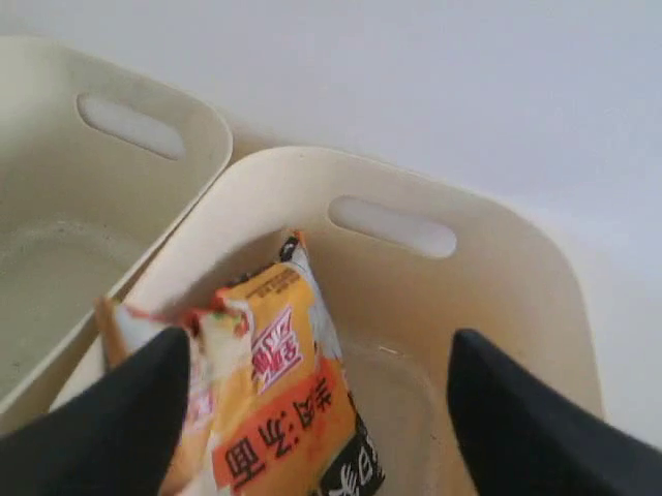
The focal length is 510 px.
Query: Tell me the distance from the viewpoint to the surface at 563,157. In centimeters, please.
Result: 23.1
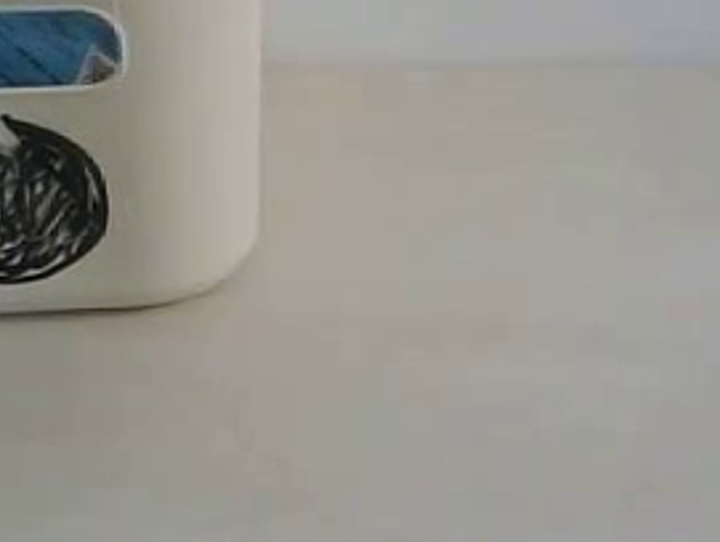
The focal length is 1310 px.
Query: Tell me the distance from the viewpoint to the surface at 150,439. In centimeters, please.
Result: 41.9
